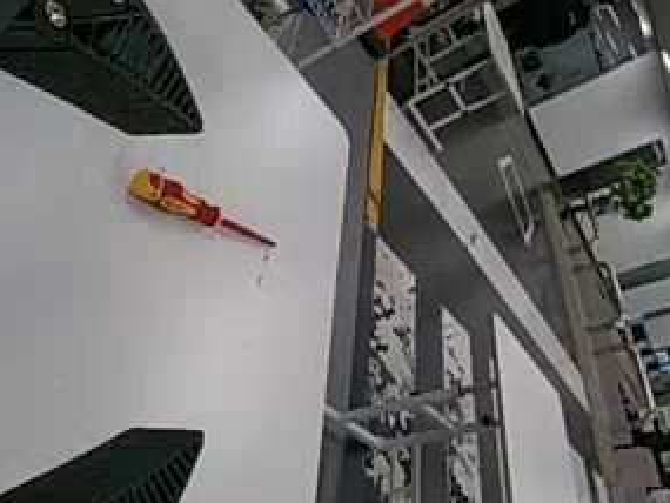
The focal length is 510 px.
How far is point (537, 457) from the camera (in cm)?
133.3
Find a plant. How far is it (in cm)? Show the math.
Position in the image: (631, 193)
Endpoints: (621, 212), (632, 160)
Size in the image = sqrt((632 - 621)^2 + (212 - 160)^2) = 53 px
Physical size ≈ 84.7 cm
Depth = focal length * physical size / size in the image = 510 * 84.7 / 53 = 815.0 cm
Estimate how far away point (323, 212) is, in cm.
77.6
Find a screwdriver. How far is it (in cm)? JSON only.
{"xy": [153, 189], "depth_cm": 47.3}
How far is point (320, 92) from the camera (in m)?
2.699
